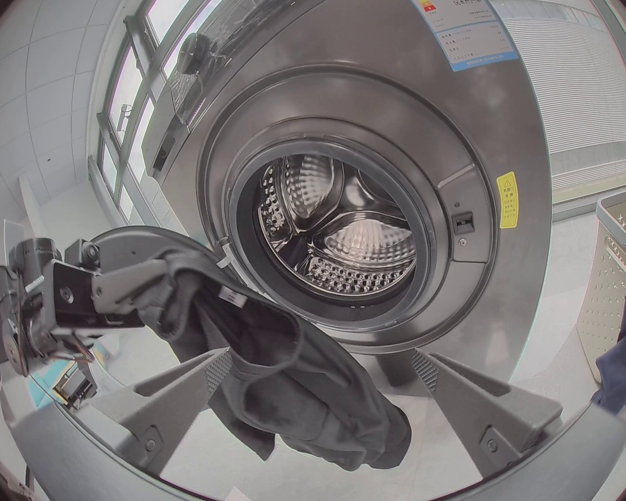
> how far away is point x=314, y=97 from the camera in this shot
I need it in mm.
162 millimeters.
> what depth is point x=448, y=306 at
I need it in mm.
221 millimeters.
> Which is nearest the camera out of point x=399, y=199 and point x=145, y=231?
Point x=399, y=199.
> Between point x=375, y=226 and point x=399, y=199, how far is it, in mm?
352 millimeters.
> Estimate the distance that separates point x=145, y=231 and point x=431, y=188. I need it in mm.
440 millimeters.
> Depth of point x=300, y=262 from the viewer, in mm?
587 millimeters.
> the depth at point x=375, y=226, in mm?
523 millimeters.
